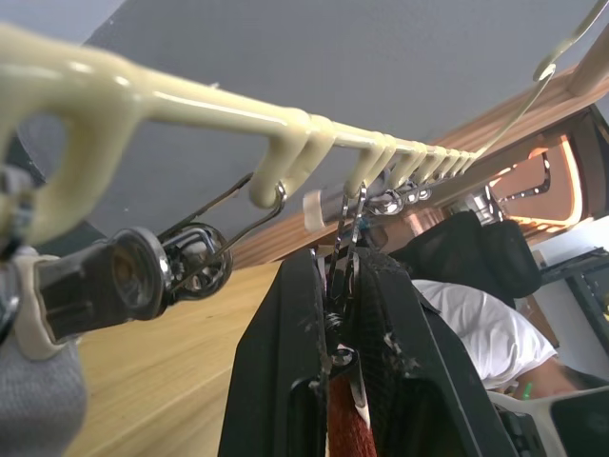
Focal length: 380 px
How far is the metal clip near column 344, row 249 from where the picture was taken (centimetres)? I'd estimate 9.3 centimeters.
What depth does the camera see the point at column 137, row 352 at (centimetres)? Its depth is about 30.5 centimeters.
How much is the distance from the point at column 417, row 325 to the metal clip near column 344, row 249 (centimetres)? It comes to 3.1 centimeters.
